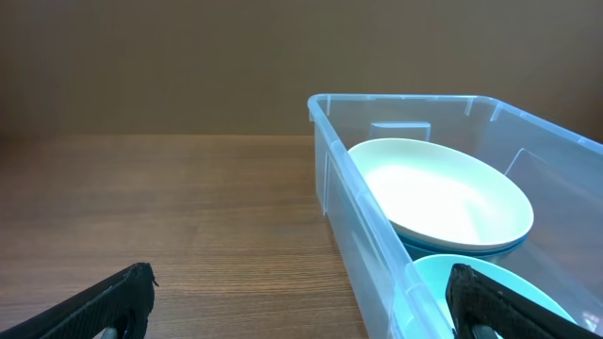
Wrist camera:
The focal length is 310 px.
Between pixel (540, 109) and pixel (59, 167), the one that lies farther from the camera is pixel (540, 109).
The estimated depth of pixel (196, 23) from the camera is 0.498m.
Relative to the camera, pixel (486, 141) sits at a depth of 0.459m.
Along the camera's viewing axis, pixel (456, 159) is 0.409m out.
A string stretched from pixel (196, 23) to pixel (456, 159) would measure 0.452m.
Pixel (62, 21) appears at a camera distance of 0.481m.
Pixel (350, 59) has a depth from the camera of 0.553m.
